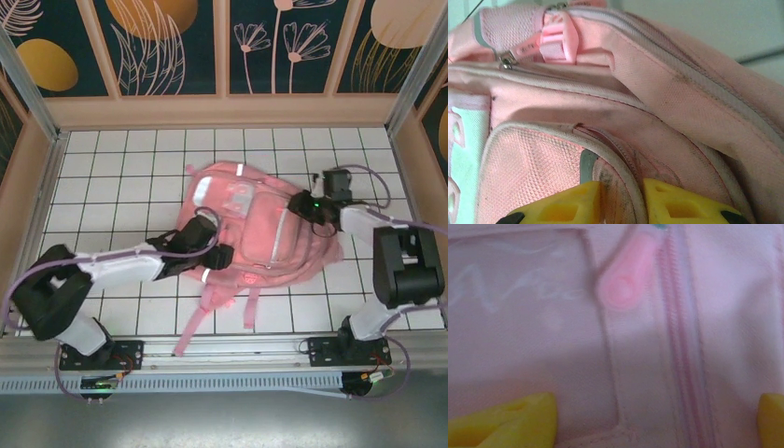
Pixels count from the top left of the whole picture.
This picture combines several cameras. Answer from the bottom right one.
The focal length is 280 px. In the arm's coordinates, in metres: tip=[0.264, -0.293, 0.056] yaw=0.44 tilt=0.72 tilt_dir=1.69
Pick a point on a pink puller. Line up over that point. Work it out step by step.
Pink puller: pixel (619, 281)
Going straight down, the gripper lands at: (655, 406)
Offset right in the image ≈ -0.014 m
Offset up in the image ≈ 0.040 m
Image right, in the arm's axes = (cos(yaw), sin(yaw)) = (cos(0.44), sin(0.44)) = (0.905, 0.426)
Image up, in the arm's axes = (-sin(yaw), cos(yaw)) = (-0.426, 0.905)
Move = offset right · image right + offset up · image up = -0.014 · (0.905, 0.426) + 0.040 · (-0.426, 0.905) = (-0.030, 0.030) m
New position = tip + move = (0.264, -0.293) + (-0.030, 0.030) = (0.234, -0.263) m
Length of the move = √((-0.030)² + 0.030²) = 0.042 m
Already lined up (within 0.02 m)? 0.042 ≥ 0.02, so no
